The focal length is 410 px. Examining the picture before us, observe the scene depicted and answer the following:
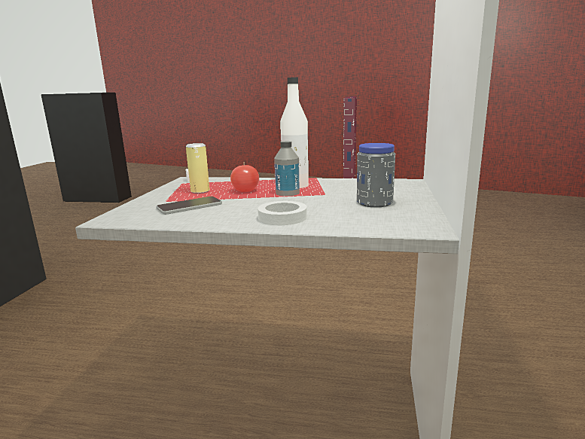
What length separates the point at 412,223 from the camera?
2.763ft

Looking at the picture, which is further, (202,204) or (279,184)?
(279,184)

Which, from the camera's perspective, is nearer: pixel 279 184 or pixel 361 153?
pixel 361 153

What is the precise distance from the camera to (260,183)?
124.3 centimetres

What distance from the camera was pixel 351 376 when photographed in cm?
144.2

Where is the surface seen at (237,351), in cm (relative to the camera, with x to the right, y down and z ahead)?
(-21.6, 51.8, 160.5)

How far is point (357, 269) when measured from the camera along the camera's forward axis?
2.28 m

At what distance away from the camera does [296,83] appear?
1105 mm

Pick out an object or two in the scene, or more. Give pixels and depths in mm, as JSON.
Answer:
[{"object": "phone", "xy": [188, 205], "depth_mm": 996}, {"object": "can", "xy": [197, 168], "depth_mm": 1113}, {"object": "bottle", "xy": [296, 129], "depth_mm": 1116}]

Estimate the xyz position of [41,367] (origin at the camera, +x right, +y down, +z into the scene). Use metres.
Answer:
(-0.951, 0.560, 1.545)

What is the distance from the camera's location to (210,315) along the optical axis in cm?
187.0

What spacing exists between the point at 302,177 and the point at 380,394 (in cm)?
77.6

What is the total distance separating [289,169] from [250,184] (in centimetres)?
12.1

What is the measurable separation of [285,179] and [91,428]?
977mm

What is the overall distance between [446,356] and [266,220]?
0.47 meters

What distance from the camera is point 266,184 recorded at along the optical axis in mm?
1231

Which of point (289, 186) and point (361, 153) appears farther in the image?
point (289, 186)

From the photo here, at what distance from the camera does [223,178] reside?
132.6cm
